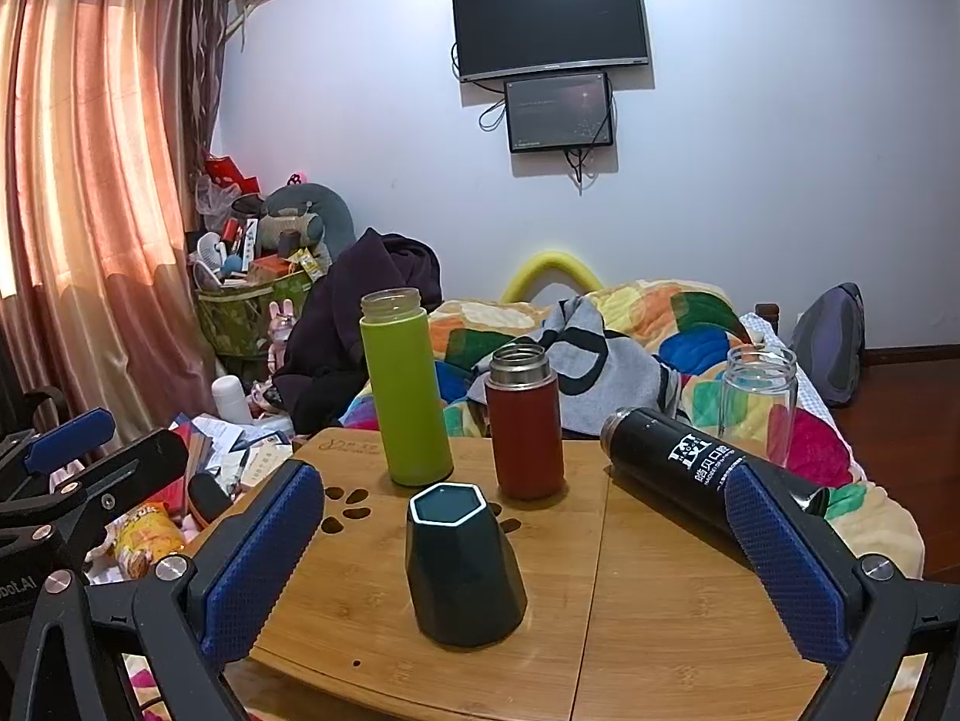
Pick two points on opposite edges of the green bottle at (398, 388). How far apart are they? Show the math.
True size: about 6.0 cm
Endpoints: (373, 393), (436, 382)
Size in pixels = sqrt((436 - 373)^2 + (393 - 382)^2) = 64 px
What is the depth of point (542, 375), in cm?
38.1
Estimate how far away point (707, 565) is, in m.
0.295
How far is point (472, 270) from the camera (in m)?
2.039
